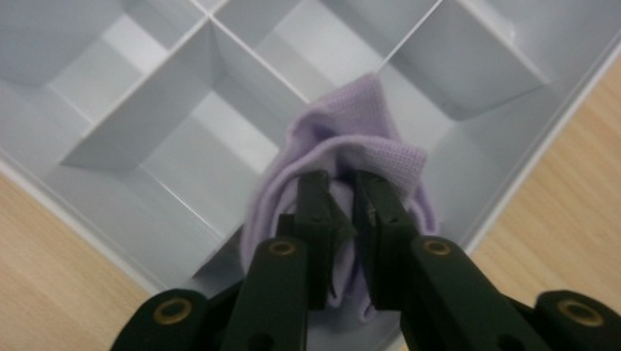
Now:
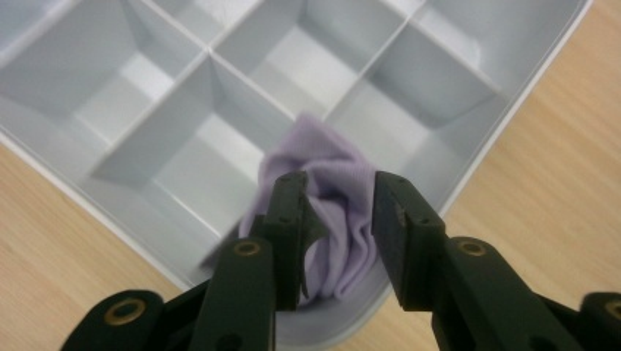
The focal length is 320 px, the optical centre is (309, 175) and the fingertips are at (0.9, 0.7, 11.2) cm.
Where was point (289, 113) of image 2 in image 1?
[300, 94]
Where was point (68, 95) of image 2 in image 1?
[38, 63]
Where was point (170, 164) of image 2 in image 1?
[162, 148]
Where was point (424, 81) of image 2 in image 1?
[455, 66]
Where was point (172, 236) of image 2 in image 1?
[163, 239]
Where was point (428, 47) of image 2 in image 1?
[469, 28]
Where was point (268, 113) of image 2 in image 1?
[278, 96]
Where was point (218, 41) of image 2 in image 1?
[221, 6]
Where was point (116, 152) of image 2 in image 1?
[96, 132]
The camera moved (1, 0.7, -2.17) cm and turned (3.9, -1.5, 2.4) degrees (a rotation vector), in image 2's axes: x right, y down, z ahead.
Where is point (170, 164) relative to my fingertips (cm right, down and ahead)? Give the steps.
Same point in image 1: (162, 148)
Lens distortion: small
With the camera's turn undone = (162, 148) rotated by (-3.9, 1.5, -2.4) degrees = (172, 176)
Disparity in y = 176 - 164 = 12 px
Pixels from centre = 176 - 175 = 1 px
Depth = (focal length * move down - pixels from centre * move ahead) / disparity = (320 * 0.7 - 1 * (-2.17)) / 12 = (224 - (-2.17)) / 12 = 226.17 / 12 = 18.8 cm
Right of the camera = (x - centre x) * depth / focal length = (170 - 309) * 18.8 / 320 = -8.2 cm
Down from the camera = (y - centre y) * depth / focal length = (164 - 175) * 18.8 / 320 = -0.6 cm
From the fingertips = (right, down, depth) - fingertips = (-8.2, -0.6, 18.8) - (0.9, 0.7, 11.2) = (-9.1, -1.3, 7.6) cm
Between the fingers? no
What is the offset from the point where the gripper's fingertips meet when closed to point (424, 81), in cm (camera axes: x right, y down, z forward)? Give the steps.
Same point in image 1: (455, 66)
Lens distortion: small
With the camera's turn undone = (455, 66) rotated by (-3.9, 1.5, -2.4) degrees = (458, 83)
Disparity in x = 458 - 424 = 34 px
Pixels from centre = 458 - 309 = 149 px
Depth = (focal length * move right - pixels from centre * move ahead) / disparity = (320 * 1 - 149 * (-2.17)) / 34 = (320 - (-323.33)) / 34 = 643.33 / 34 = 18.9 cm
Right of the camera = (x - centre x) * depth / focal length = (424 - 309) * 18.9 / 320 = 6.8 cm
Down from the camera = (y - centre y) * depth / focal length = (81 - 175) * 18.9 / 320 = -5.6 cm
From the fingertips = (right, down, depth) - fingertips = (6.8, -5.6, 18.9) - (0.9, 0.7, 11.2) = (5.9, -6.3, 7.7) cm
Between the fingers? no
